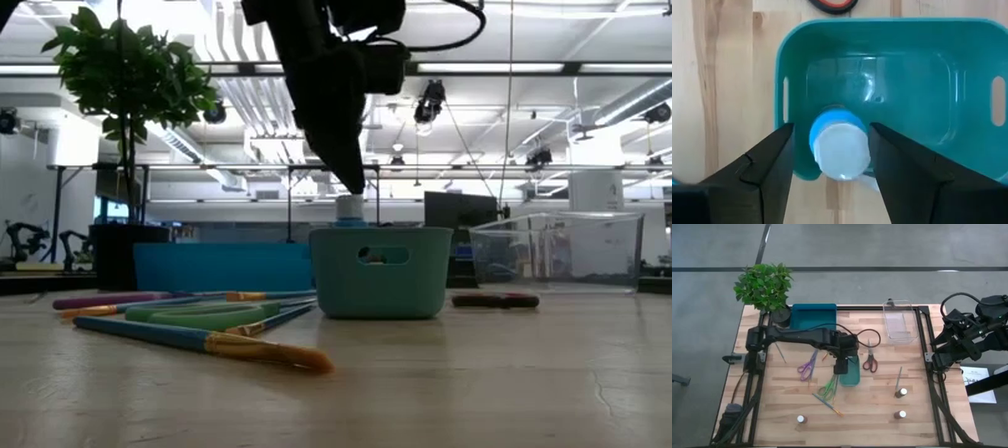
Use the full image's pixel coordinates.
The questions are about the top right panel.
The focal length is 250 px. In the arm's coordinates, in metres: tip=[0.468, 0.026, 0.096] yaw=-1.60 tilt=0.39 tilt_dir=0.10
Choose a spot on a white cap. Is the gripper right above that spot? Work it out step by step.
White cap: pixel (839, 151)
Going straight down, the gripper lands at: (832, 130)
Gap right in the picture ≈ 0.003 m
Gap up in the picture ≈ -0.010 m
Picture right, in the arm's axes = (cos(yaw), sin(yaw)) = (cos(-1.60), sin(-1.60)) = (-0.029, -1.000)
Picture up, in the arm's axes = (-sin(yaw), cos(yaw)) = (1.000, -0.029)
Move = gap right × picture right + gap up × picture up = 0.003 × (-0.029, -1.000) + (-0.010) × (1.000, -0.029) = (-0.010, -0.003) m
Target = tip + move = (0.468, 0.026) + (-0.010, -0.003) = (0.458, 0.023) m
Length of the move = √((-0.010)² + (-0.003)²) = 0.010 m
Lined up (within 0.02 m)? 0.010 < 0.02, so yes
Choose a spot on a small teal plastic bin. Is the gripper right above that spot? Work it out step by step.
Small teal plastic bin: pixel (899, 23)
Going straight down, the gripper lands at: (832, 130)
Gap right in the picture ≈ 0.044 m
Gap up in the picture ≈ 0.062 m
Picture right, in the arm's axes = (cos(yaw), sin(yaw)) = (cos(-1.60), sin(-1.60)) = (-0.029, -1.000)
Picture up, in the arm's axes = (-sin(yaw), cos(yaw)) = (1.000, -0.029)
Move = gap right × picture right + gap up × picture up = 0.044 × (-0.029, -1.000) + 0.062 × (1.000, -0.029) = (0.061, -0.046) m
Target = tip + move = (0.468, 0.026) + (0.061, -0.046) = (0.529, -0.020) m
Length of the move = √(0.061² + (-0.046)²) = 0.076 m
Lined up (within 0.02 m)? 0.076 ≥ 0.02, so no
